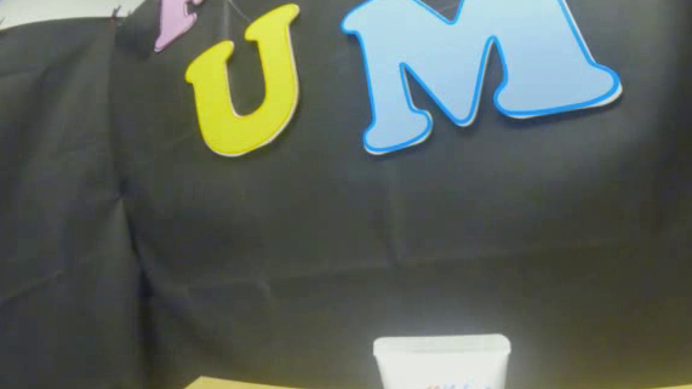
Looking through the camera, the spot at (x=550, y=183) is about 39.2 centimeters away.
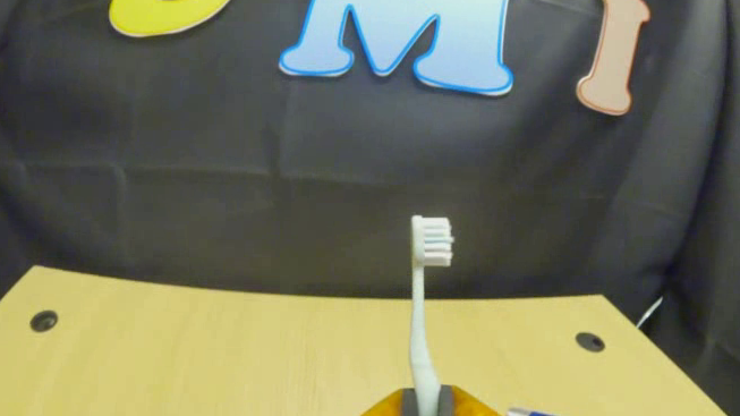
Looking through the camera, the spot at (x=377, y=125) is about 55.2 centimeters away.
